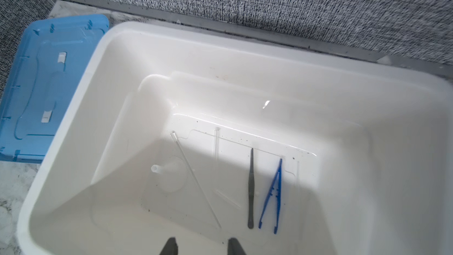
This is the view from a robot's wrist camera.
<question>to get to the white bin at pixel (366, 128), which way does the gripper go and how far on each axis
In cm, please. Answer in JSON. Use signs: + is right and down and forward.</question>
<answer>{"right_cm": 17.9, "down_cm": -1.3, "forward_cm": 12.0}</answer>
<question>How far must the fingertips go to be at the tweezers at pixel (278, 171) in cm? Answer in JSON.</question>
<answer>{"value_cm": 24.0}</answer>
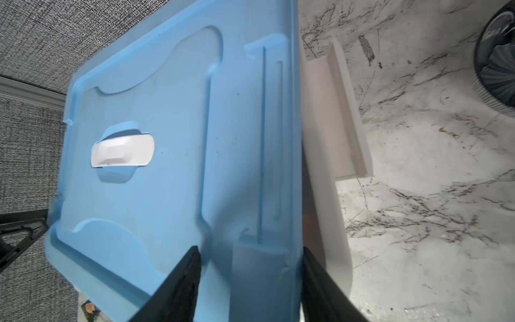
<question>to get to the blue lid, which way does the gripper go and how far on each axis
In cm, please. Answer in JSON. Use signs: + is right and down and forward.</question>
<answer>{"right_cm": -4.0, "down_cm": -7.3, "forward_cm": 8.2}</answer>
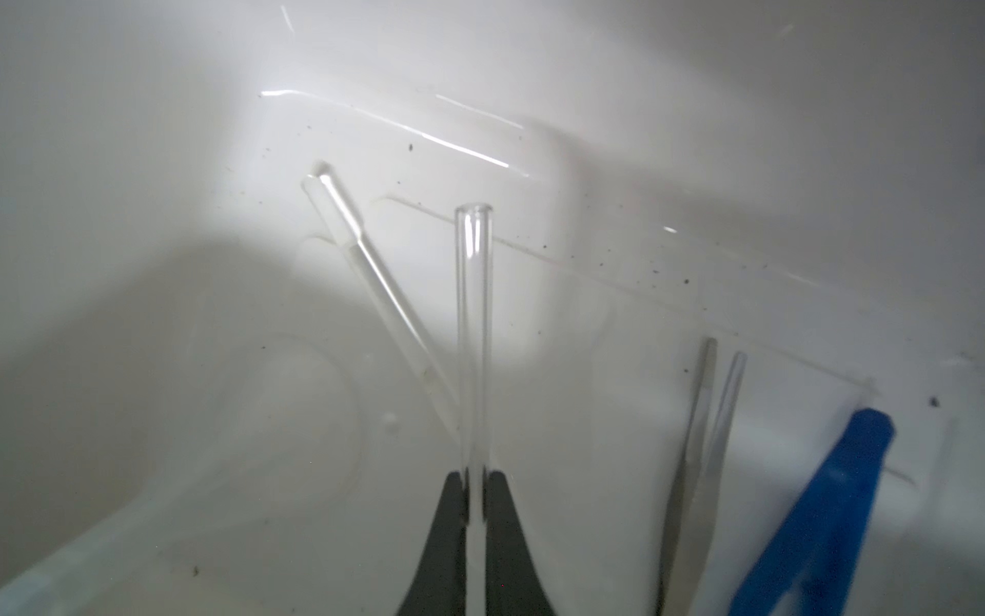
<question>to get to the silver tweezers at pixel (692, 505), which way does the gripper go and how far on each axis
In cm, please. Answer in JSON. Positive means right and down and forward.</question>
<answer>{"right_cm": 7.3, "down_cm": 2.3, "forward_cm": 1.1}</answer>
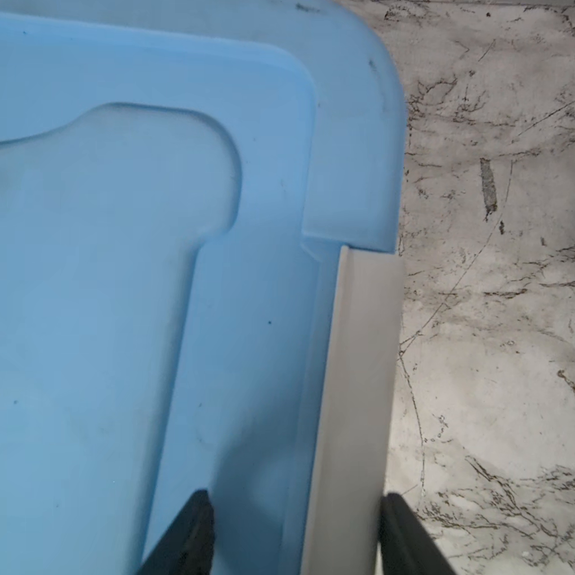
<question>to get to the blue lid, which way does the gripper go and how far on each axis
In cm, please. Answer in JSON. Use signs: + is right and down and forward.</question>
<answer>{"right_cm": -6.0, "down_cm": -7.0, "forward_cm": 5.4}</answer>
